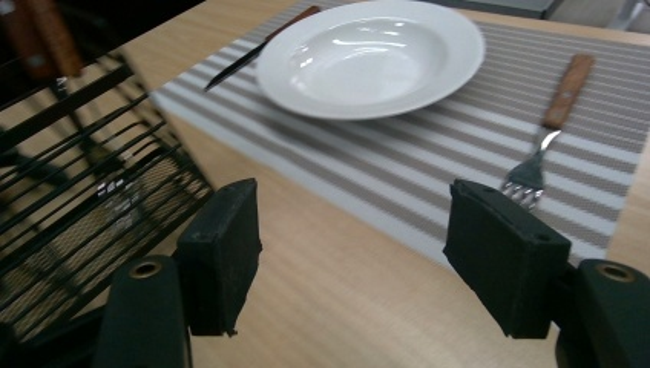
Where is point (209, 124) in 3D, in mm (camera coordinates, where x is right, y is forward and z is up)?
(-115, 332, 58)

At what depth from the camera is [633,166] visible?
0.220m

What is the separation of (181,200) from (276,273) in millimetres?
107

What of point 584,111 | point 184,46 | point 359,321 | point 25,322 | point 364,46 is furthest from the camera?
point 184,46

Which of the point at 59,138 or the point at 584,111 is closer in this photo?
the point at 584,111

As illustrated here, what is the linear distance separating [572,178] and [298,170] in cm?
19.3

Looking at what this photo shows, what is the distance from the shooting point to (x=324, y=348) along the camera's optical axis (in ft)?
0.590

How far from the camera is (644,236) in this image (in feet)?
0.621

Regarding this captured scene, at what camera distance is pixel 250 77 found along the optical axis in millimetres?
379

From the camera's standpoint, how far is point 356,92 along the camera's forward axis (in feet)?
1.029

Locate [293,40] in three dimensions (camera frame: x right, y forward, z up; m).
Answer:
(-0.033, 0.356, 0.153)

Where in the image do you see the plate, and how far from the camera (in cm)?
(368,57), 35.2 cm

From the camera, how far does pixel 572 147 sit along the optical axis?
0.238 meters

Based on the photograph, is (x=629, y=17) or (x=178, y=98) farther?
(x=629, y=17)

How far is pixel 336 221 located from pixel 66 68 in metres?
0.185

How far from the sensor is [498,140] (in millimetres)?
255

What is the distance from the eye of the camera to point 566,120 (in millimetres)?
256

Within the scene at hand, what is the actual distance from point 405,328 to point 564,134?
7.54 inches
